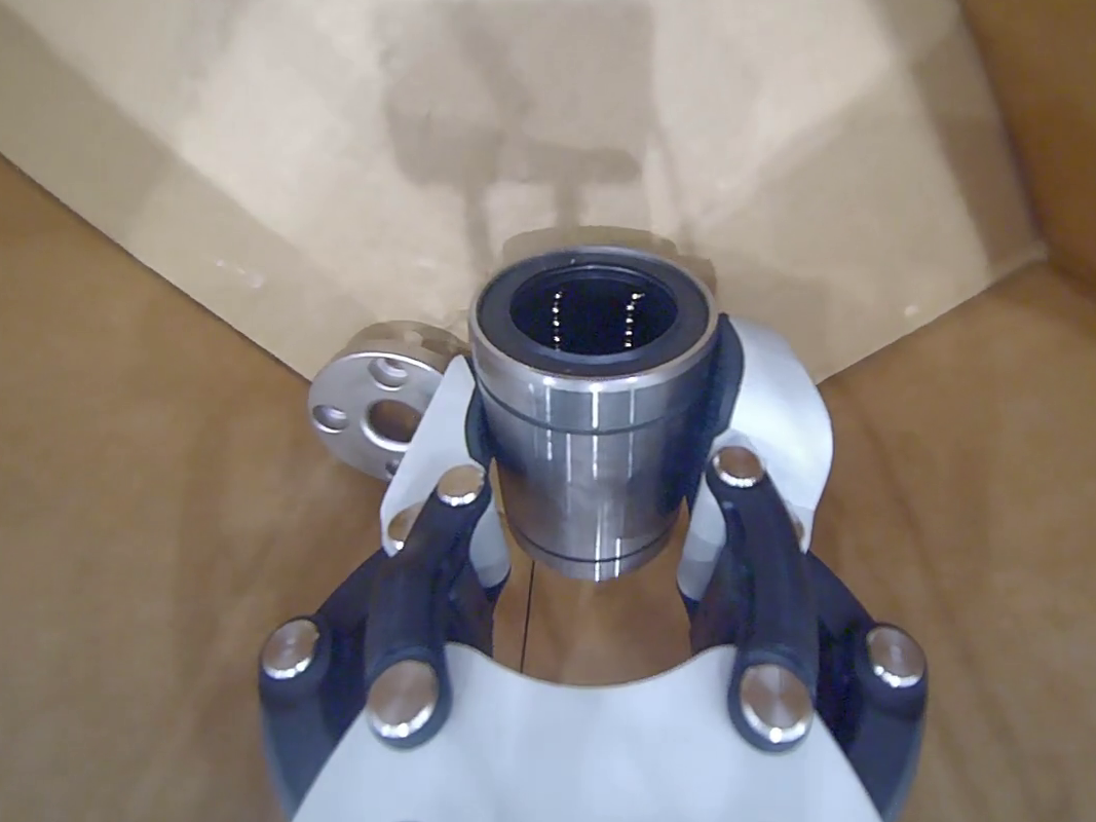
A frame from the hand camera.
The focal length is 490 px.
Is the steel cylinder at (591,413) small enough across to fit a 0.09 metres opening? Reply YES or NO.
YES
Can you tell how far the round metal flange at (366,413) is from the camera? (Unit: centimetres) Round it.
16 centimetres
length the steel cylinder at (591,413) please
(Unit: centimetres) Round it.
8 centimetres
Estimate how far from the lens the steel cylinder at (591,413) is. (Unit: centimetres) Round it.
9 centimetres
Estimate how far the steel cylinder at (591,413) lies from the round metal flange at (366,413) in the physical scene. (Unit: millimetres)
98 millimetres
